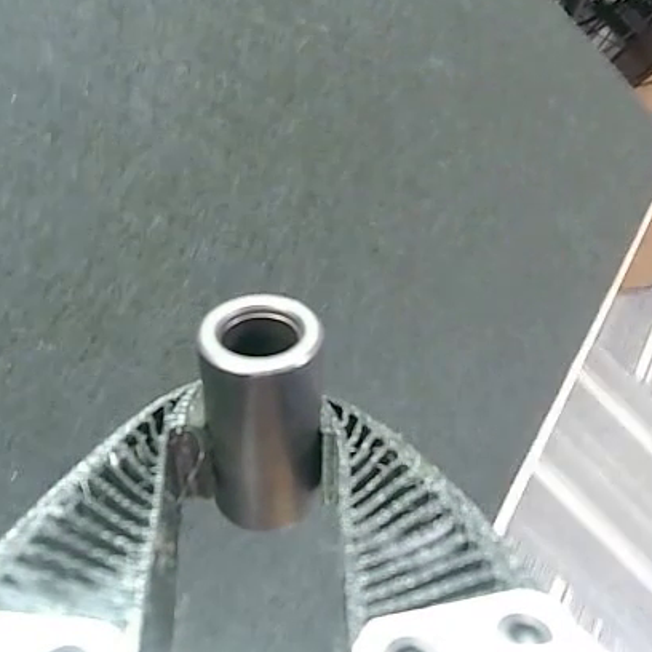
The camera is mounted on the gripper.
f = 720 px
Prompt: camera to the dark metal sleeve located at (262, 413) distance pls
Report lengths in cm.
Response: The dark metal sleeve located at (262, 413) appears at a camera distance of 10.9 centimetres.

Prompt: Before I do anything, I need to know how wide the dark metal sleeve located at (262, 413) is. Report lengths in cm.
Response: A grasp on the dark metal sleeve located at (262, 413) requires a jaw opening of about 1.8 centimetres.

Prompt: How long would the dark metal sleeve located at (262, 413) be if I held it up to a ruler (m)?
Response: The length of the dark metal sleeve located at (262, 413) is about 0.040 metres.

